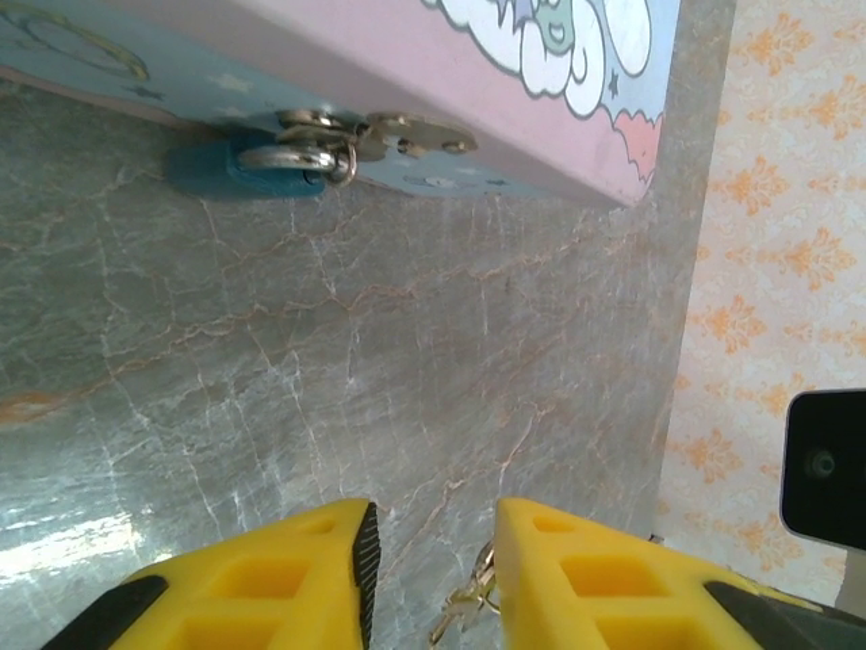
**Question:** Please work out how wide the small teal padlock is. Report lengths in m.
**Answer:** around 0.014 metres

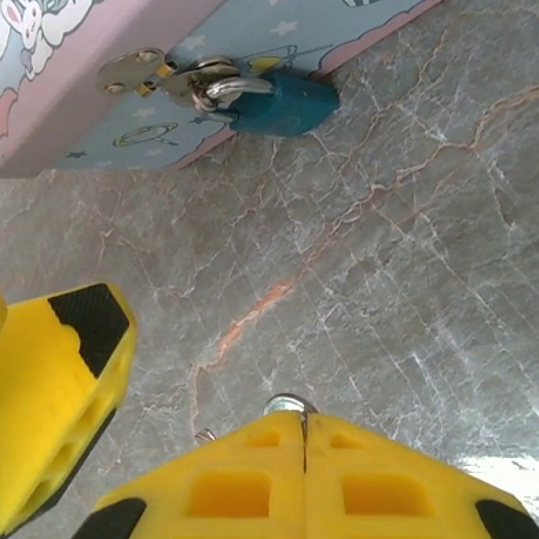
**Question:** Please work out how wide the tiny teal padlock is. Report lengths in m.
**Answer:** around 0.031 metres

